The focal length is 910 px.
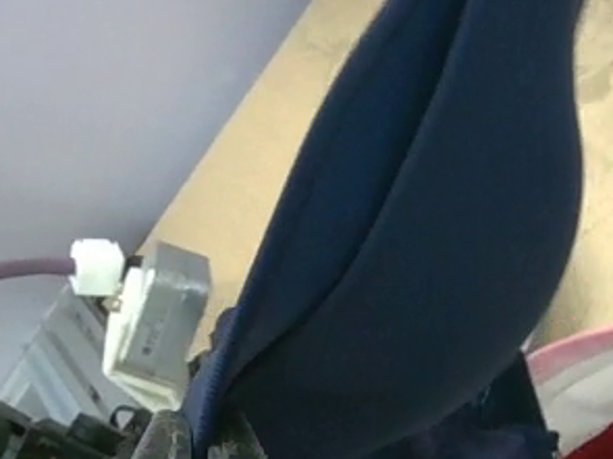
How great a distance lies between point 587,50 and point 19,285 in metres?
0.509

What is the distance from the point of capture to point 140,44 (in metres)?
0.768

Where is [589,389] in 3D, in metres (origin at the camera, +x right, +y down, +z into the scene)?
(0.125, 0.072, 0.411)

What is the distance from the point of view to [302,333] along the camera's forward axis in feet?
0.451

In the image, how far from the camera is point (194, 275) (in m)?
0.330

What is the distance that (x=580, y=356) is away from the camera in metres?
0.406

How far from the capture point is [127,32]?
2.484 feet

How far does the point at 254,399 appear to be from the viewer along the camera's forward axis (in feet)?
0.457

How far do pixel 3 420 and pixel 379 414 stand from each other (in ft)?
0.878

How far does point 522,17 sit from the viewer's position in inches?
5.47

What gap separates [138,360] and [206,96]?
1.722ft

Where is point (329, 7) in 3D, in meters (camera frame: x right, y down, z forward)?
(0.016, -0.180, 0.773)

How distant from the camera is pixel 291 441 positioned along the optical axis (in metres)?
0.147

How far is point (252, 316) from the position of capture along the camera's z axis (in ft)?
0.433

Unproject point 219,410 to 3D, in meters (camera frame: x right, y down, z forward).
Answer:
(-0.013, 0.027, 0.132)

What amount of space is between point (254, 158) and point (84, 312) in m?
0.211

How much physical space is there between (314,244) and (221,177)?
63.6 cm

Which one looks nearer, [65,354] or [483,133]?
[483,133]
